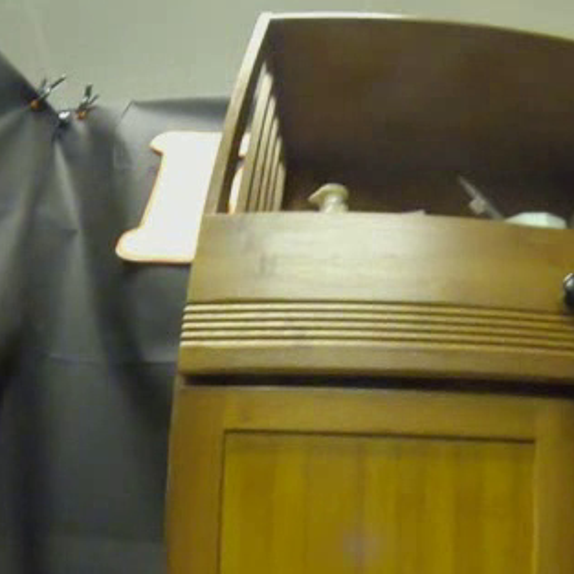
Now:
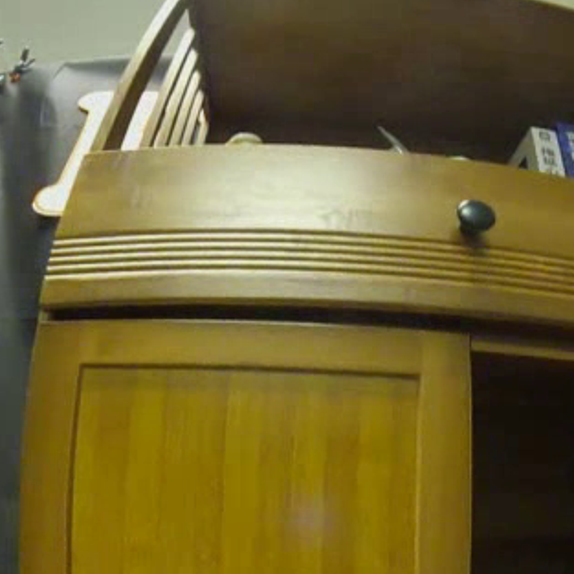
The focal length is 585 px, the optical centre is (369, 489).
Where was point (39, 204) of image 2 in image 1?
[123, 249]
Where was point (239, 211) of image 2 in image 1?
[361, 282]
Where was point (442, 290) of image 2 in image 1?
[552, 360]
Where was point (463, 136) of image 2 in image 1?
[532, 181]
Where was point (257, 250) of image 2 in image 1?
[383, 322]
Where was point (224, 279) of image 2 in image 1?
[356, 351]
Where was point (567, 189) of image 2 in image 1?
out of view
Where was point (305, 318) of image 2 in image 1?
[430, 387]
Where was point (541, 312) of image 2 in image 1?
out of view
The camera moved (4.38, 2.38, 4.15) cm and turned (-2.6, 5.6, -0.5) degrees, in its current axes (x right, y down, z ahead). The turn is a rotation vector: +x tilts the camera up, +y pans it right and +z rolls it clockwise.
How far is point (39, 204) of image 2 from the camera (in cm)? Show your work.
Same point in image 1: (123, 249)
Lens distortion: too large to triangulate
Depth by eye: about 68.7 cm
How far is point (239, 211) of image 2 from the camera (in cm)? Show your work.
Same point in image 1: (361, 282)
Lens distortion: too large to triangulate
Depth by eye: about 33.5 cm
